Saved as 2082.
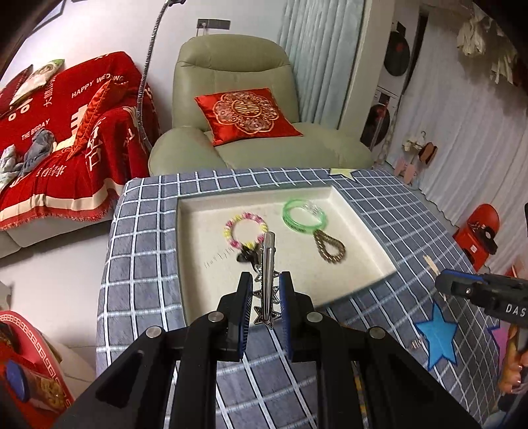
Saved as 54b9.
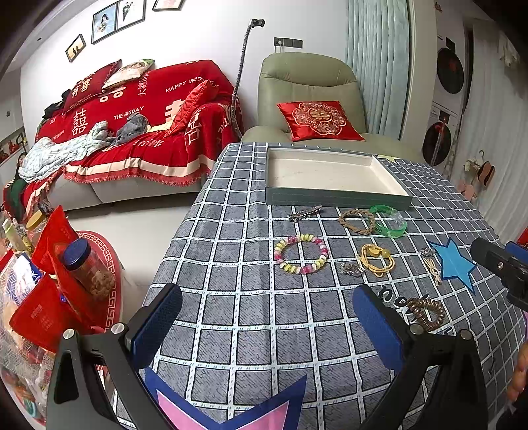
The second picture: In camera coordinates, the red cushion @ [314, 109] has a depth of 1020 millimetres.
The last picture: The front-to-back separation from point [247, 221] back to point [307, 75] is 788 millimetres.
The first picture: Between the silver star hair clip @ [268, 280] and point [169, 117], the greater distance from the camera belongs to point [169, 117].
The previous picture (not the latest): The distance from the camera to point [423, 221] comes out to 416 millimetres.
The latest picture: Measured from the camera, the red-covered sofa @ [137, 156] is 924 millimetres away.
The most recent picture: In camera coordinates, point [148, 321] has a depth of 70 millimetres.
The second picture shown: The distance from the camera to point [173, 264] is 241 millimetres.
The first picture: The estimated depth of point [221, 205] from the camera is 330 millimetres.
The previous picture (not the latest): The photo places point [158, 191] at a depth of 347 millimetres.
